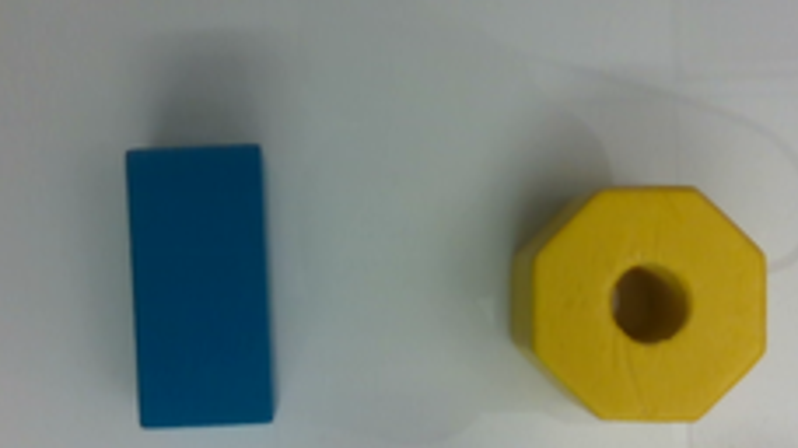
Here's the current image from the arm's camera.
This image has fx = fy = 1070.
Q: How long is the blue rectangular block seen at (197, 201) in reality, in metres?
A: 0.059 metres.
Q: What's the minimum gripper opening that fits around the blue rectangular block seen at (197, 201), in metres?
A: 0.028 metres.
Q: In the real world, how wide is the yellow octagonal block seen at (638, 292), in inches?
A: 1.9 inches.
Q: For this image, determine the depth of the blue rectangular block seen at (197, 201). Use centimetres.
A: 22.7 centimetres.
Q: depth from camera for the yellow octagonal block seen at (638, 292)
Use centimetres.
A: 24.9 centimetres.
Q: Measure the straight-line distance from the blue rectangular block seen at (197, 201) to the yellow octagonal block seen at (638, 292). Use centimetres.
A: 10.3 centimetres.
